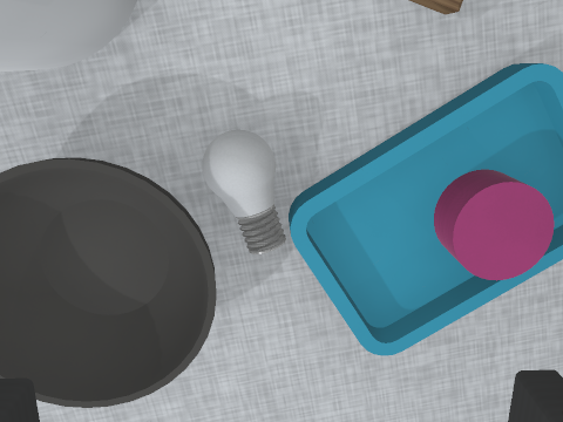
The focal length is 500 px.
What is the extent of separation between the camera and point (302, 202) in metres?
0.21

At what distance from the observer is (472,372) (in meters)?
0.25

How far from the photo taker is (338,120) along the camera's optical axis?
0.21 m

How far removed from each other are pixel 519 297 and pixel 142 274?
17.6 centimetres

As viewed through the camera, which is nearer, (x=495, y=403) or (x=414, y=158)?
(x=414, y=158)

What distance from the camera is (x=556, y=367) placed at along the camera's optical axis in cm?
25.1

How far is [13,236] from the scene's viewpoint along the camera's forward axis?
0.21 meters

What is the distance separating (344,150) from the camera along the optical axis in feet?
0.70

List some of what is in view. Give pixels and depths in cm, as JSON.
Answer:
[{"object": "bowl", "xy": [75, 281], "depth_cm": 22.3}, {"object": "tray", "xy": [401, 203], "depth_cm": 21.9}, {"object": "bulb", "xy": [245, 185], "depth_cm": 18.9}, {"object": "cylinder", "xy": [494, 224], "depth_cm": 19.9}]

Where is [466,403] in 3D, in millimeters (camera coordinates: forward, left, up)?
(255, -95, -99)

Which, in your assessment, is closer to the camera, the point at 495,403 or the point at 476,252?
the point at 476,252

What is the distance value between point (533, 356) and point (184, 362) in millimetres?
172

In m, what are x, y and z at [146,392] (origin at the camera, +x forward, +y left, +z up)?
(0.202, 0.053, -0.072)

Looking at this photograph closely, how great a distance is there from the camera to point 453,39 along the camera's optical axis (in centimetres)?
20.3

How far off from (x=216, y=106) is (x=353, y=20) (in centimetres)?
6.5

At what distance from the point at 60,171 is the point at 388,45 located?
5.39 inches

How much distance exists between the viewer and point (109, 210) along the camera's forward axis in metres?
0.21
